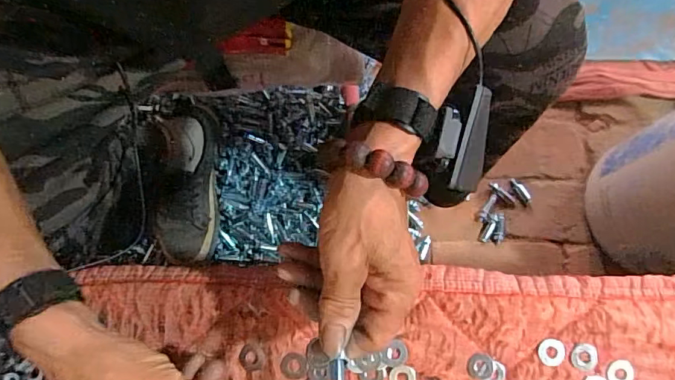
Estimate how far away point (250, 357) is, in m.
0.408
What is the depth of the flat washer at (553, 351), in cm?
40.6
